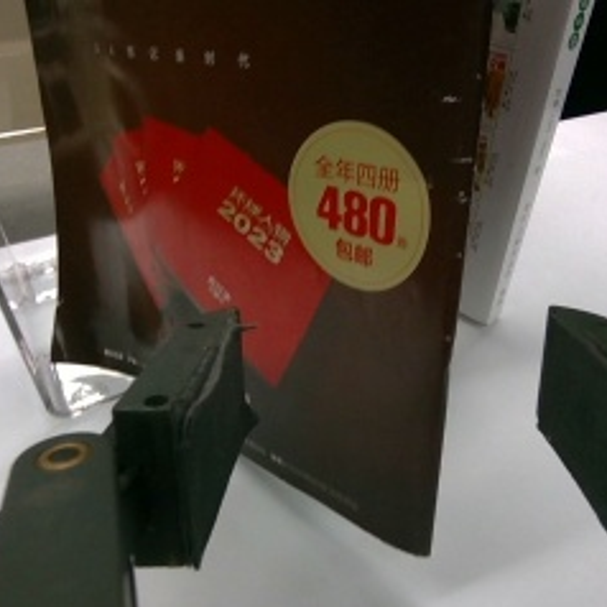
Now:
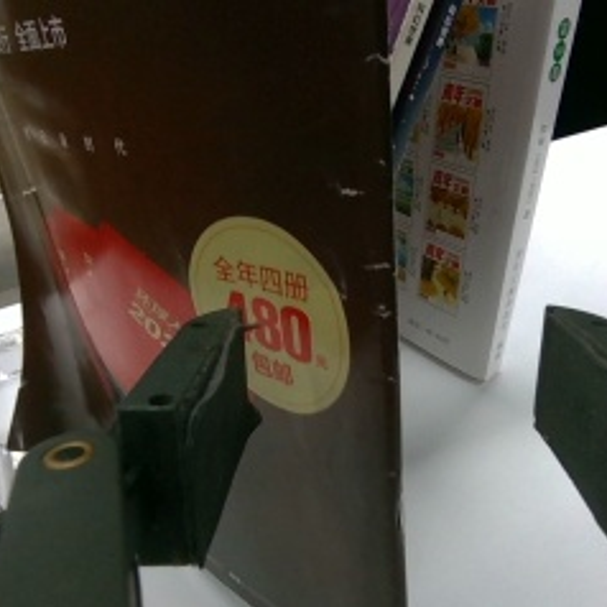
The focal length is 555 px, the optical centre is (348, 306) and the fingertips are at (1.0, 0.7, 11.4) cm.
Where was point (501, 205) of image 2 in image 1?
[515, 159]
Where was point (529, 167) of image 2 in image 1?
[543, 126]
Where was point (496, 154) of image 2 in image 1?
[514, 112]
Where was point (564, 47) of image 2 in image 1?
[583, 18]
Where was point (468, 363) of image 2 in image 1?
[472, 309]
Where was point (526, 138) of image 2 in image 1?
[543, 99]
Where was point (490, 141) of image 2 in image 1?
[510, 101]
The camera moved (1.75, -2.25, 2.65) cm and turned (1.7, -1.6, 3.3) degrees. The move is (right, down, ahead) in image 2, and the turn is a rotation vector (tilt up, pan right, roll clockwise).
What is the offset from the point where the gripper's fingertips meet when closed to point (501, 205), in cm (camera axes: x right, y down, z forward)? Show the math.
Match in image 1: (515, 159)
Lens distortion: small
Corrected for the turn = (515, 159) rotated by (-1.7, 1.6, -3.3) degrees = (522, 166)
Disparity in y = 166 - 205 = -39 px
Pixels from centre = 166 - 306 = -140 px
Depth = (focal length * move down - pixels from centre * move ahead) / disparity = (555 * (-2.25) - (-140) * 2.65) / (-39) = (-1248.75 - (-371)) / (-39) = -877.75 / (-39) = 22.5 cm
Right of the camera = (x - centre x) * depth / focal length = (501 - 348) * 22.5 / 555 = 6.2 cm
Down from the camera = (y - centre y) * depth / focal length = (205 - 306) * 22.5 / 555 = -4.1 cm
Offset = (right, down, depth) - fingertips = (6.2, -4.1, 22.5) - (1.0, 0.7, 11.4) = (5.2, -4.8, 11.1) cm
Would closing now pinch that exact spot? no
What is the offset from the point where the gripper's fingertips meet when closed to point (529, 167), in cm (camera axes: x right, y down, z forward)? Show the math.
Match in image 1: (543, 126)
Lens distortion: small
Corrected for the turn = (543, 126) rotated by (-1.7, 1.6, -3.3) degrees = (548, 131)
Disparity in y = 131 - 167 = -36 px
Pixels from centre = 131 - 306 = -175 px
Depth = (focal length * move down - pixels from centre * move ahead) / disparity = (555 * (-2.25) - (-175) * 2.65) / (-36) = (-1248.75 - (-463.75)) / (-36) = -785 / (-36) = 21.8 cm
Right of the camera = (x - centre x) * depth / focal length = (529 - 348) * 21.8 / 555 = 7.1 cm
Down from the camera = (y - centre y) * depth / focal length = (167 - 306) * 21.8 / 555 = -5.5 cm
Offset = (right, down, depth) - fingertips = (7.1, -5.5, 21.8) - (1.0, 0.7, 11.4) = (6.1, -6.2, 10.4) cm
Would closing now pinch that exact spot? no
